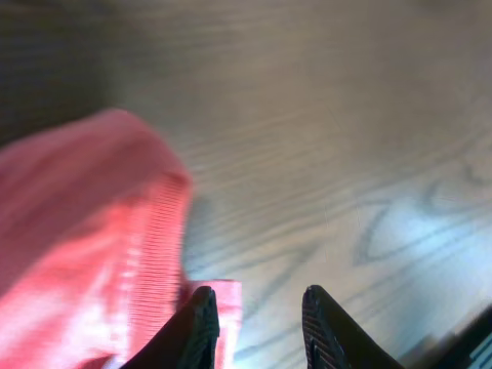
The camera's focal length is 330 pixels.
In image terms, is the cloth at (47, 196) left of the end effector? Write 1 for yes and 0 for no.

1

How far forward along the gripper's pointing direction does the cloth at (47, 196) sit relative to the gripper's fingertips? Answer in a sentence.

Moving straight along its axis, the tool tip reaches the level of the cloth at (47, 196) after 0.023m.

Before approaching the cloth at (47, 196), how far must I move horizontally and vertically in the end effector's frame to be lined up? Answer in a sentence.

To line the gripper up with the cloth at (47, 196) in its own frame, it should move 0.068m left and 0.022m up.

